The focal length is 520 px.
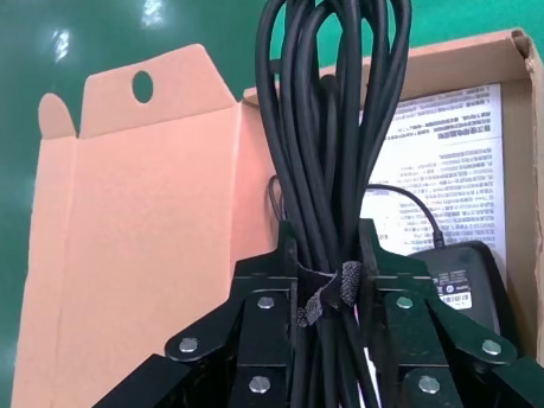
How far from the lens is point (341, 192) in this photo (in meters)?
0.151

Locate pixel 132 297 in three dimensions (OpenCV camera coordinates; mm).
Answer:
(-100, 67, 372)

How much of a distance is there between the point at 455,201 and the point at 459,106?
0.173ft

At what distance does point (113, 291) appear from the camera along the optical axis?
0.385 metres

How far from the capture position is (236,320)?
119mm

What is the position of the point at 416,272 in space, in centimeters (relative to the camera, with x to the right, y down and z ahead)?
(3.9, 1.8, 13.7)

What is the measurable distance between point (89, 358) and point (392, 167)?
265 millimetres

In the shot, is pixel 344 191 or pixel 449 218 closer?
pixel 344 191

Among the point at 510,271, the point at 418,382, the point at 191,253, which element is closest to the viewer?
the point at 418,382

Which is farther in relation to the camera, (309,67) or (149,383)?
(309,67)

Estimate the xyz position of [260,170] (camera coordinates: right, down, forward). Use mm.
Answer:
(-7, -22, 344)

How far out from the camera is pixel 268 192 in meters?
0.345

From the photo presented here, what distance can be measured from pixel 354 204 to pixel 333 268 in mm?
20

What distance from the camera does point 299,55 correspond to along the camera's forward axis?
0.146m

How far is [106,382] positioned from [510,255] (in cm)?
28.9

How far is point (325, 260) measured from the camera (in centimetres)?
14.9

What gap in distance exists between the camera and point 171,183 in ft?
1.204

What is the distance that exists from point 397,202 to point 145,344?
198mm

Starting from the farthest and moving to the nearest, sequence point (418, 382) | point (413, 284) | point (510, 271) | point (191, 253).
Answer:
point (191, 253) → point (510, 271) → point (413, 284) → point (418, 382)

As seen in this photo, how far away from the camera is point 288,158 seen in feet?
0.490

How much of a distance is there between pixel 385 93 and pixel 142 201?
0.268 meters

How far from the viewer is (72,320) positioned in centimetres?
40.8

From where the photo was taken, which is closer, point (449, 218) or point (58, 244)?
point (449, 218)
